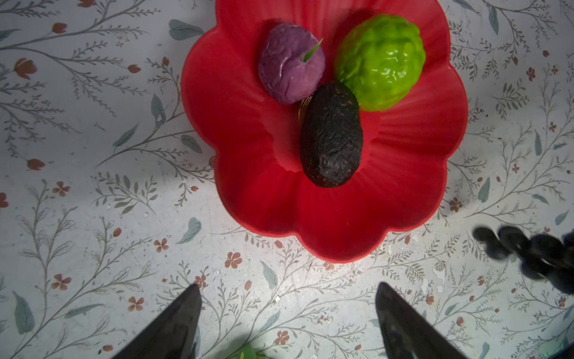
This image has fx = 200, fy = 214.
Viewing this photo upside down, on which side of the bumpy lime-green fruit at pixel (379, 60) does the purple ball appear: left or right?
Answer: Right
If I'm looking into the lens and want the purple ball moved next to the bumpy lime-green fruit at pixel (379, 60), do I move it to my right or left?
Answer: Left
